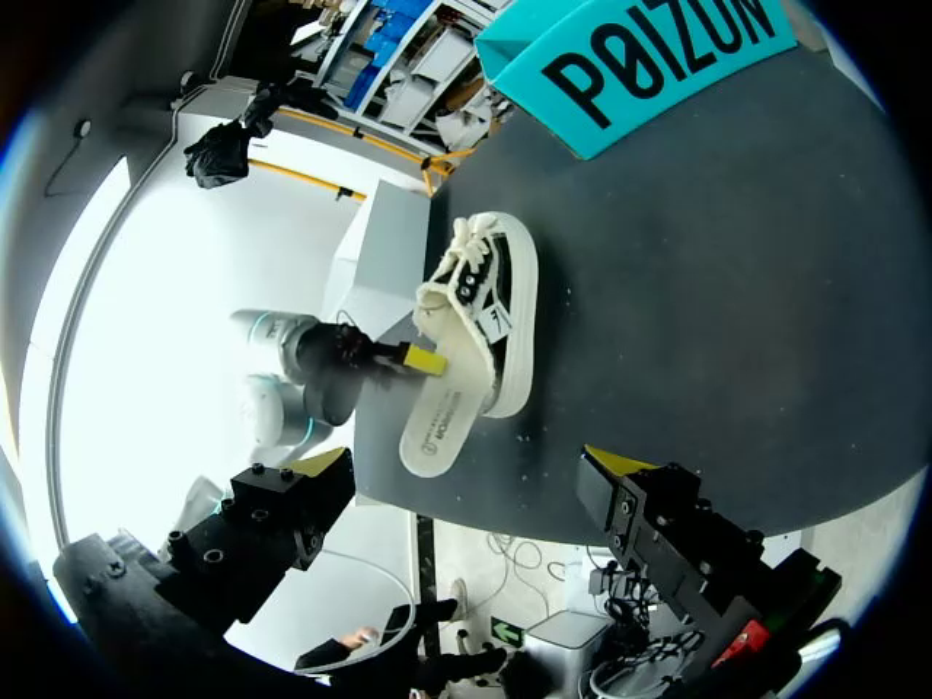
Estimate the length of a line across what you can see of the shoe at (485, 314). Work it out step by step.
True size ≈ 13.3 cm
Endpoints: (415, 310), (533, 317)
Size in the image = √((533 - 415)² + (317 - 310)²) = 118 px
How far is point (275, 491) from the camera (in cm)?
6.2
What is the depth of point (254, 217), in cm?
148.5
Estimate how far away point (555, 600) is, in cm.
89.7
